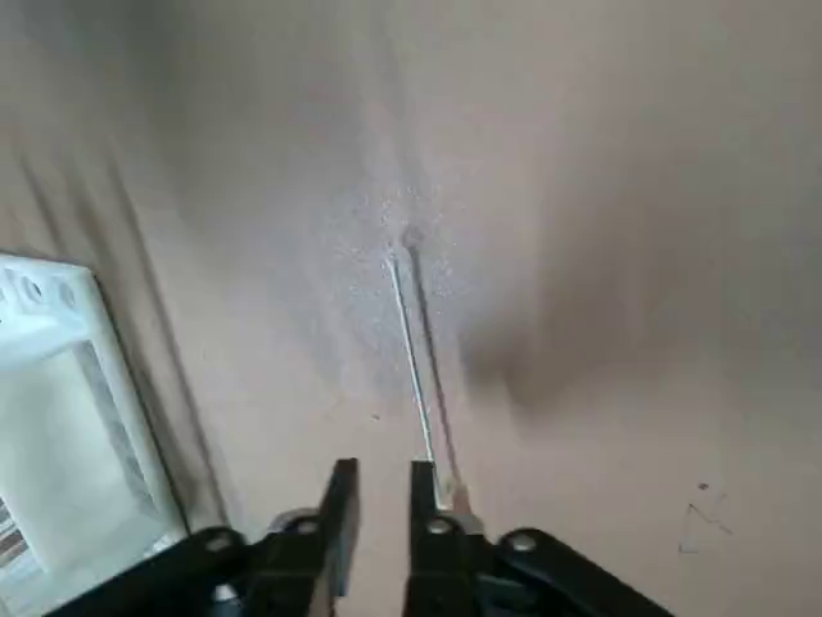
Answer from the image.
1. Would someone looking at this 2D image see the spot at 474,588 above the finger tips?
No.
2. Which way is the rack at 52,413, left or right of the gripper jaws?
Looks like left.
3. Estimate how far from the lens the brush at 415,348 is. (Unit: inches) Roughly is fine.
It's about 7 in away.
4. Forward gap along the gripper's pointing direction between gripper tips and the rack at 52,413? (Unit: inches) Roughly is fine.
Around 5 in to go.
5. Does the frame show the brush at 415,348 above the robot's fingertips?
Yes.
